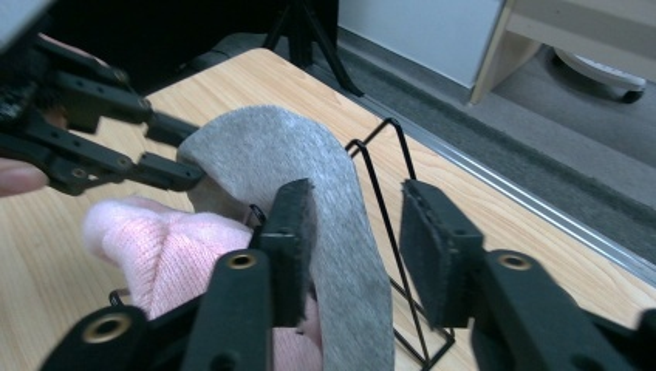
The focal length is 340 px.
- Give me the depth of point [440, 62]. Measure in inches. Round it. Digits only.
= 55
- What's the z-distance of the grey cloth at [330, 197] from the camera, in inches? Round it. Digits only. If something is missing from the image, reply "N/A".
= 5
